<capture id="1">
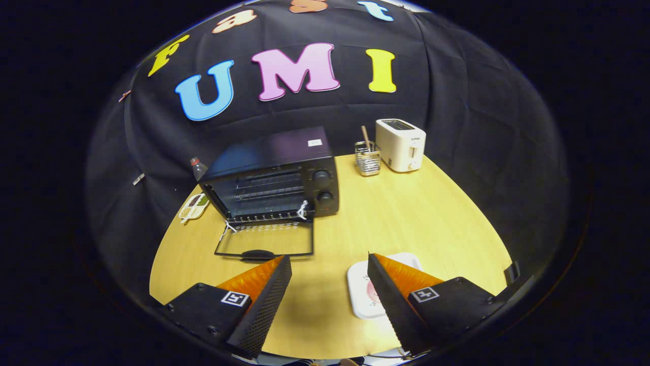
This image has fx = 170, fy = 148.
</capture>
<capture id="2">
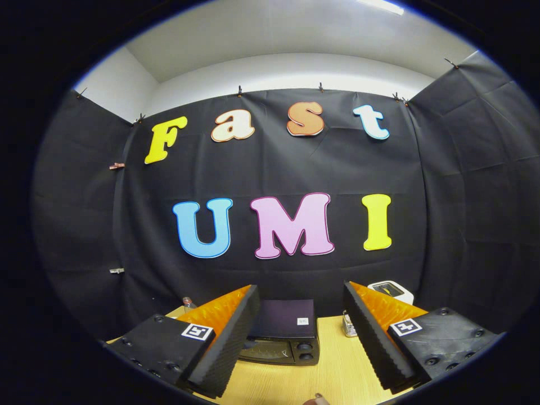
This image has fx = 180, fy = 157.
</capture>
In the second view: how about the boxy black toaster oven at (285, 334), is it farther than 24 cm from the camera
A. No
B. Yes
B. Yes
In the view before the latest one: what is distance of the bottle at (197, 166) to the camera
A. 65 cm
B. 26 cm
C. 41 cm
C. 41 cm
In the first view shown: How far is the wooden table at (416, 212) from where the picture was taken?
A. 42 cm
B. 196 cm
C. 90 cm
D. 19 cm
A. 42 cm
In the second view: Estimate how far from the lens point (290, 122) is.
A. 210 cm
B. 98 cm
B. 98 cm
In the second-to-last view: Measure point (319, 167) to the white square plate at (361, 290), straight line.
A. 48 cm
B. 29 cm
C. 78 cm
B. 29 cm
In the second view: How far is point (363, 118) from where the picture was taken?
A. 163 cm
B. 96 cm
B. 96 cm
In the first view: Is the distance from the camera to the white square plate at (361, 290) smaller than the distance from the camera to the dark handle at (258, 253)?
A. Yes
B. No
A. Yes
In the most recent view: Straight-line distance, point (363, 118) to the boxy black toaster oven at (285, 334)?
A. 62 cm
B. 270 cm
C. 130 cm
C. 130 cm
